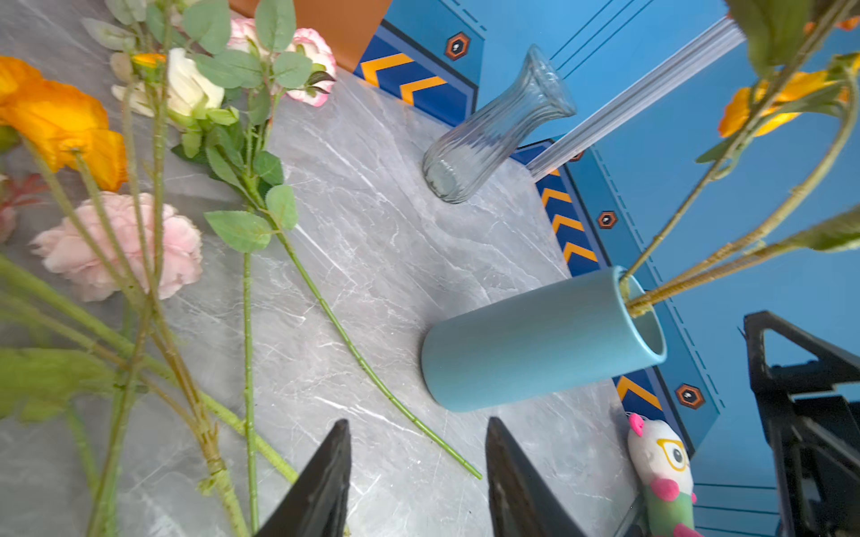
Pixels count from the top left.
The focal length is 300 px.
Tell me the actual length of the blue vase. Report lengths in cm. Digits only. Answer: 22.3
